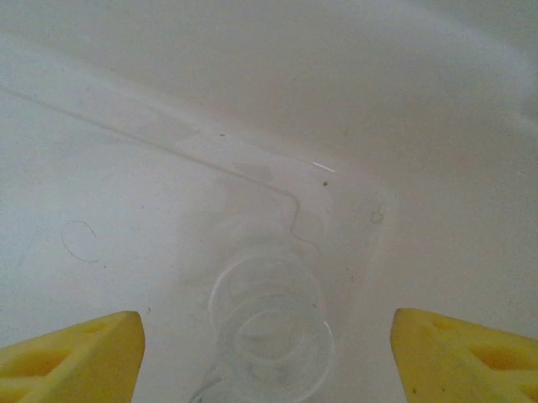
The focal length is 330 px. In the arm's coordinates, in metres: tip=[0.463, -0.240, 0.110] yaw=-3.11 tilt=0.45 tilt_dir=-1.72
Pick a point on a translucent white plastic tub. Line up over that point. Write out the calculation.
Translucent white plastic tub: at (174, 132)
Where the gripper would land: (252, 267)
Offset right in the picture ≈ -0.039 m
Offset up in the picture ≈ 0.070 m
Picture right, in the arm's axes = (cos(yaw), sin(yaw)) = (cos(-3.11), sin(-3.11)) = (-1.000, -0.032)
Picture up, in the arm's axes = (-sin(yaw), cos(yaw)) = (0.032, -1.000)
Move = offset right × picture right + offset up × picture up = -0.039 × (-1.000, -0.032) + 0.070 × (0.032, -1.000) = (0.041, -0.069) m
Target = tip + move = (0.463, -0.240) + (0.041, -0.069) = (0.504, -0.309) m
Length of the move = √(0.041² + (-0.069)²) = 0.080 m
Lined up before the move (within 0.02 m)? 0.080 ≥ 0.02, so no
